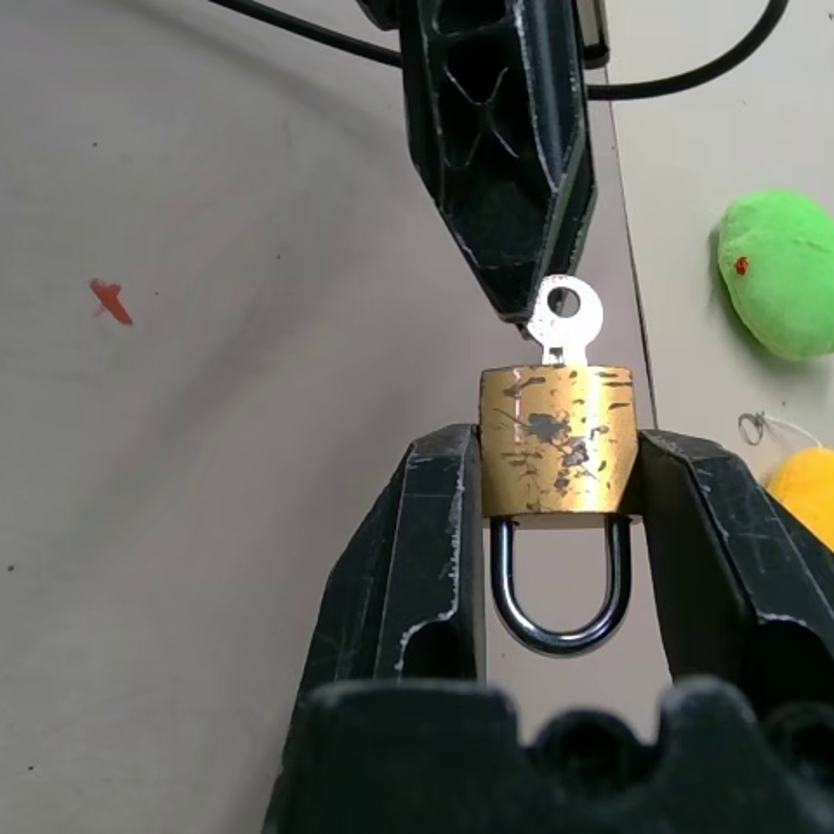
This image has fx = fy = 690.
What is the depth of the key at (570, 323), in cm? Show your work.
Real size ≈ 1.1 cm
Edges: (534, 312), (599, 333)
Apparent size = √((599 - 534)² + (333 - 312)²) = 68 px
Depth = focal length × real size / apparent size = 690 × 1.1 / 68 = 11.2 cm
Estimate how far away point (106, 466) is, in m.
0.179
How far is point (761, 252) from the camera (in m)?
0.341
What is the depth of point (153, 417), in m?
0.190
